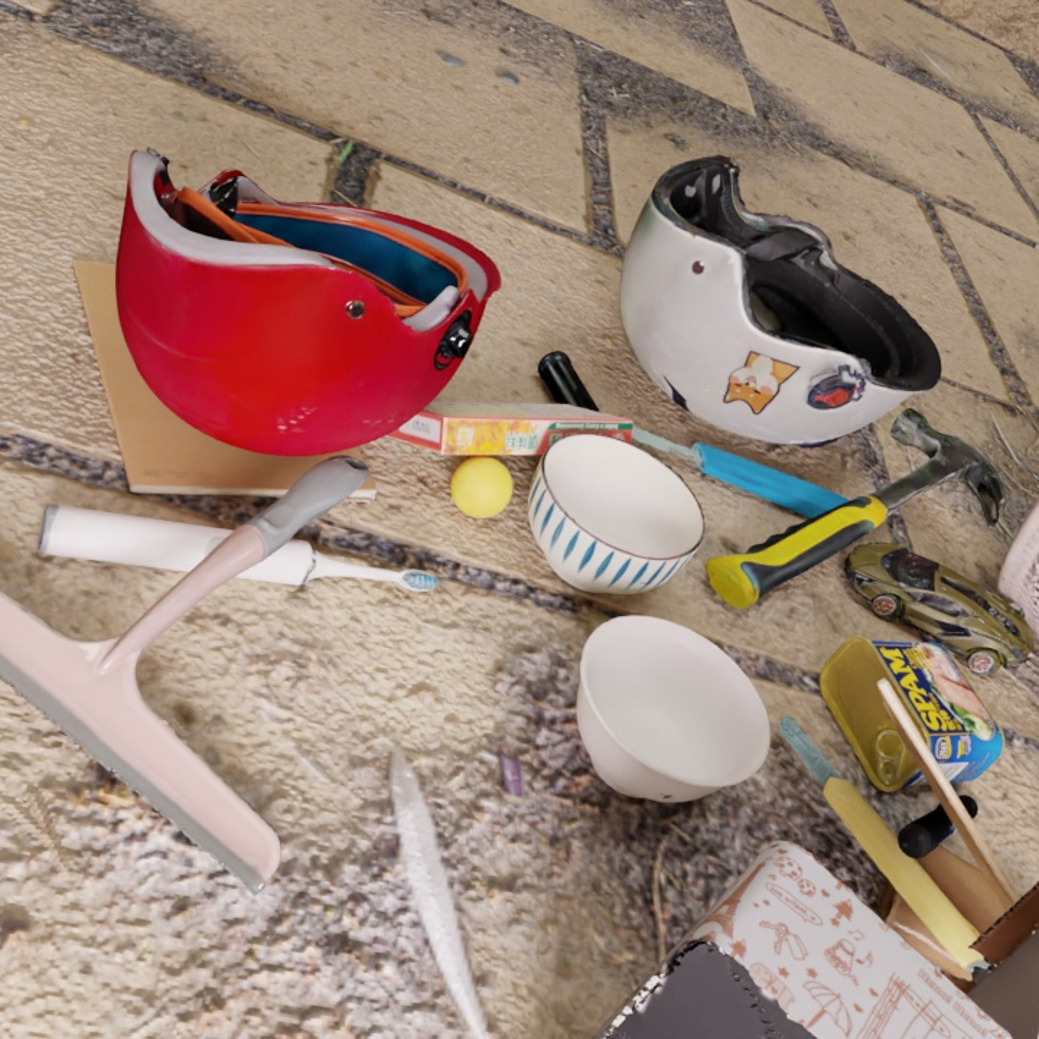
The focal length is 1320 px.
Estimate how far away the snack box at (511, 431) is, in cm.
90.2
